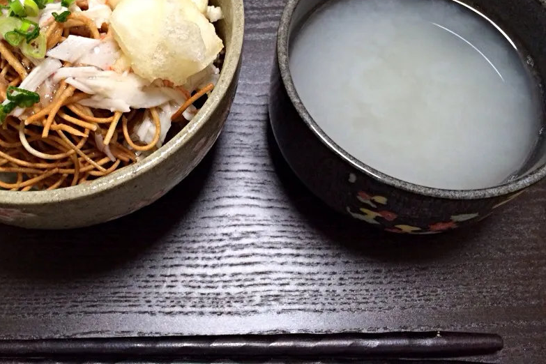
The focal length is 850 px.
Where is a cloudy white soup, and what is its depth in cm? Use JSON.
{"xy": [417, 86], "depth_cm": 32.8}
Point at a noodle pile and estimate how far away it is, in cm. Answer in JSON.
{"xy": [47, 126], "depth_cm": 29.9}
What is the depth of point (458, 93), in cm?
32.8
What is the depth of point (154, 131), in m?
0.309
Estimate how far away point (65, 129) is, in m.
0.302
